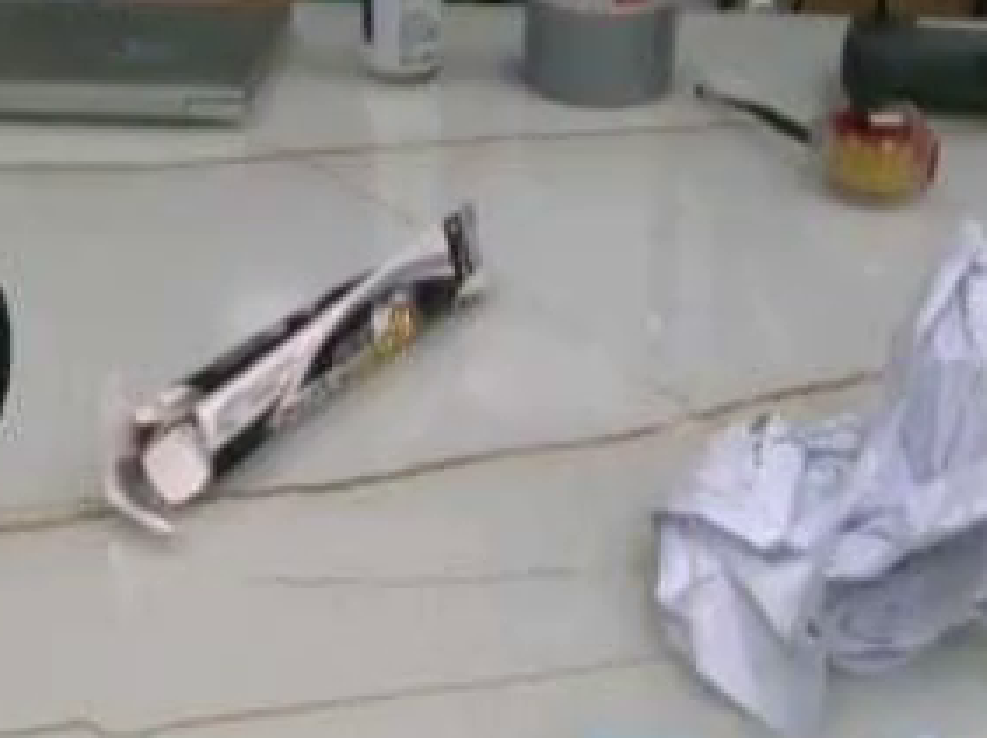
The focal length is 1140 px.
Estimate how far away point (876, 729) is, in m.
0.330
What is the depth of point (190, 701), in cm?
34.4
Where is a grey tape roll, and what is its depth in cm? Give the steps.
Position in the image: (603, 19)
Endpoints: (526, 36), (673, 36)
Apparent size = 673 - 526 = 147 px
Actual size ≈ 9.4 cm
Distance from the camera = focal length × actual size / apparent size = 1140 × 9.4 / 147 = 72.9 cm
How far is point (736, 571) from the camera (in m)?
0.359
